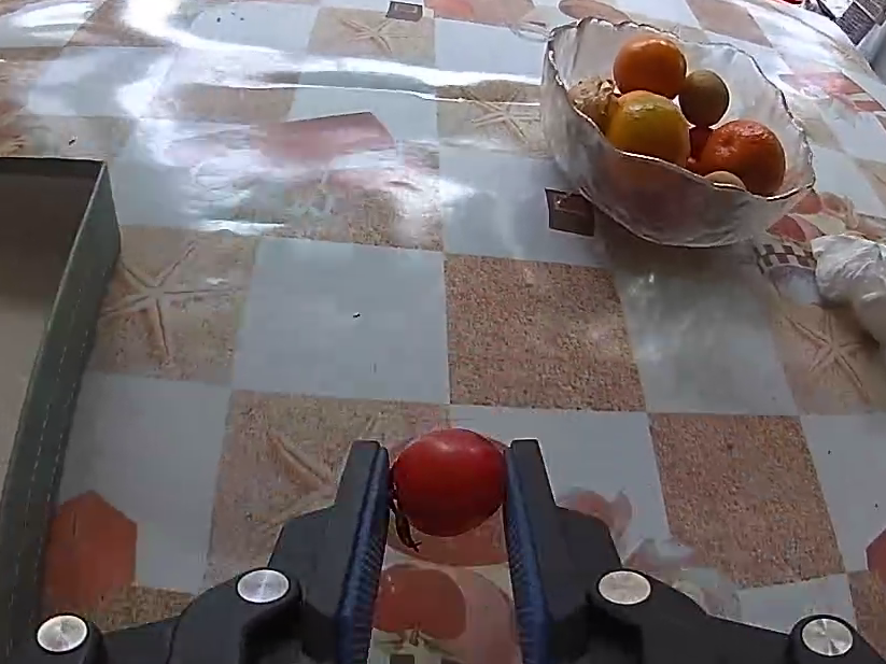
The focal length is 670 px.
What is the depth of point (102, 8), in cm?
32.3
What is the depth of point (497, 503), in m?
0.116
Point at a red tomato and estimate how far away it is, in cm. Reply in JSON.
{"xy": [448, 479], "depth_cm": 11.4}
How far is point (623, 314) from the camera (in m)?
0.237
